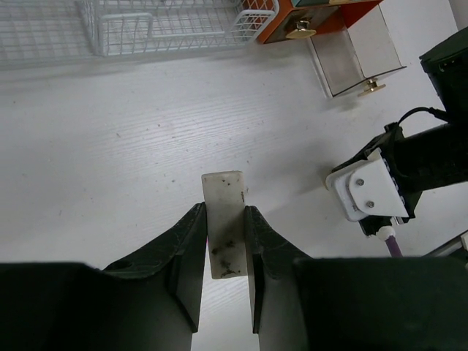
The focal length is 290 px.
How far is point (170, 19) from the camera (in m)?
0.331
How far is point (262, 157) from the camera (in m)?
0.356
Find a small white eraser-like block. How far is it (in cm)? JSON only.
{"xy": [223, 188], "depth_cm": 14.6}
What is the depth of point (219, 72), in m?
0.348
